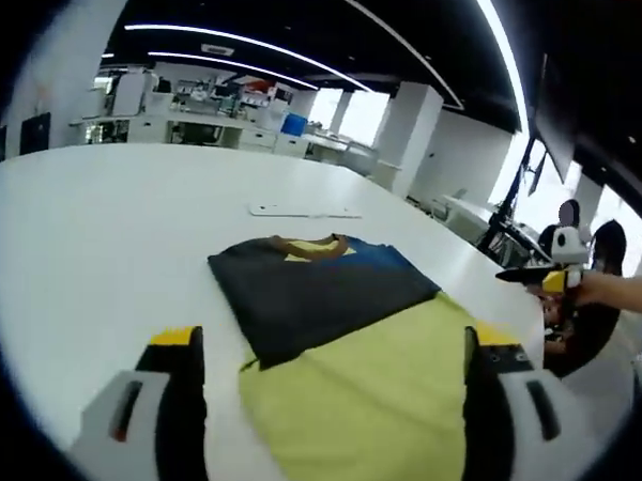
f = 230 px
Depth to the point at (381, 294), please.

0.301 m.

From where this photo was taken, how far away is the blue panel @ (381, 257)?

0.406 m.

For the log: distance between the flat white strip @ (304, 211) and the blue panel @ (381, 257)?

0.198 m.

How much larger is the depth of the point at (479, 272) than that of the point at (274, 403)?

0.377 m.

Estimate the camera's range to the flat white strip @ (304, 211).

0.496 m.

